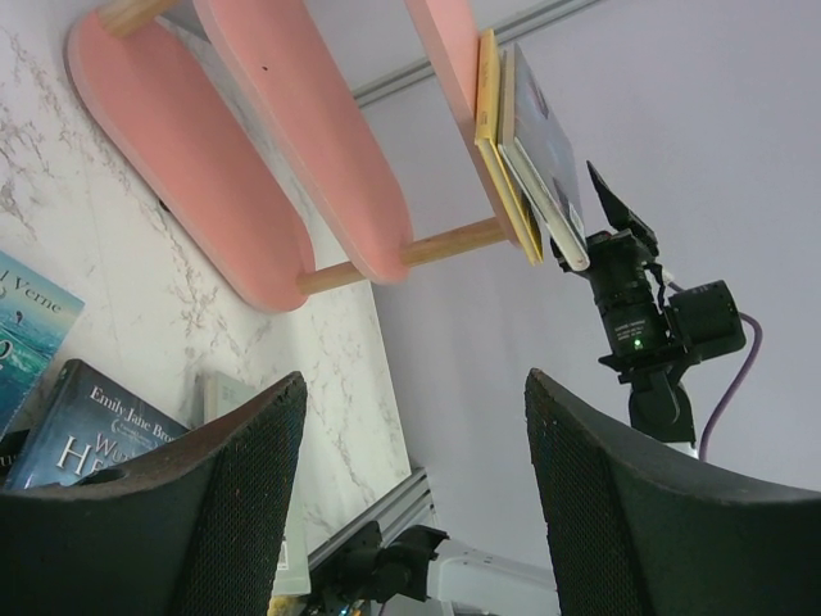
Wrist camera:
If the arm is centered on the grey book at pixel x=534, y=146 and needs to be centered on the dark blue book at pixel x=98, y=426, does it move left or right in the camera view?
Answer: left
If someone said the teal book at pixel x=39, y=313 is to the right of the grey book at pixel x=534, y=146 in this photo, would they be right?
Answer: no
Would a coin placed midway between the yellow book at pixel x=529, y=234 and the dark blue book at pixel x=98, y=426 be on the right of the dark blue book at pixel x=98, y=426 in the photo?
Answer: yes
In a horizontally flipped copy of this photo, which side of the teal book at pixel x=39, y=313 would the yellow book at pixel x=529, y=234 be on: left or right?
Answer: left
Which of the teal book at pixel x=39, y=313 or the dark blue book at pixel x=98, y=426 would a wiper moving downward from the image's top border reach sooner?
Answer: the teal book
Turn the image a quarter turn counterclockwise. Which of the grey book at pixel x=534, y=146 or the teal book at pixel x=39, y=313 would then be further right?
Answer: the teal book
